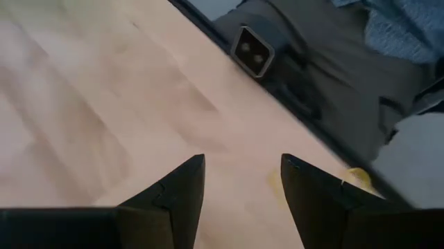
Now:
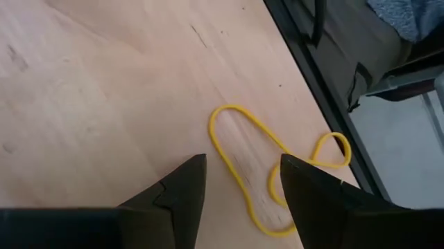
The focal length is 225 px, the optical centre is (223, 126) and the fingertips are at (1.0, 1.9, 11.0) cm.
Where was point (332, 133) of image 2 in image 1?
[350, 169]
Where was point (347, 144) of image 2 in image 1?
[365, 173]
